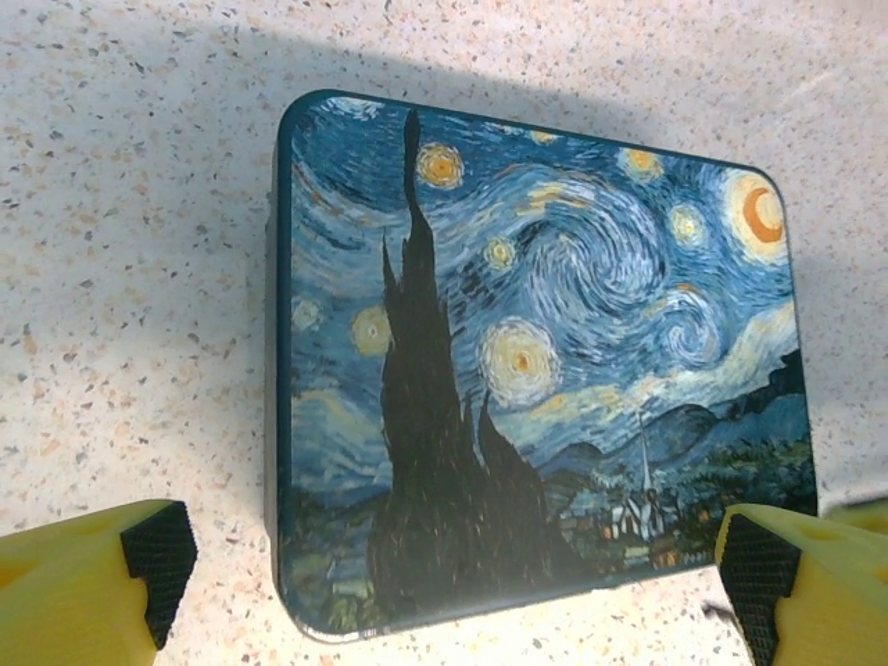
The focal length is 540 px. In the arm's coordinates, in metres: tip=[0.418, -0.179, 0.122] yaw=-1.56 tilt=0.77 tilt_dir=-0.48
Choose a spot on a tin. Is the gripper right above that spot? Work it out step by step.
Tin: pixel (527, 375)
Going straight down, the gripper lands at: (390, 506)
Offset right in the image: about 0.036 m
Offset up in the image: about 0.033 m
Image right, in the arm's axes = (cos(yaw), sin(yaw)) = (cos(-1.56), sin(-1.56)) = (0.011, -1.000)
Image up, in the arm's axes = (-sin(yaw), cos(yaw)) = (1.000, 0.011)
Move = offset right * image right + offset up * image up = 0.036 * (0.011, -1.000) + 0.033 * (1.000, 0.011) = (0.033, -0.036) m
New position = tip + move = (0.418, -0.179) + (0.033, -0.036) = (0.451, -0.215) m
Distance to move = sqrt(0.033^2 + (-0.036)^2) = 0.049 m
Lined up (within 0.02 m)? 0.049 >= 0.02, so no
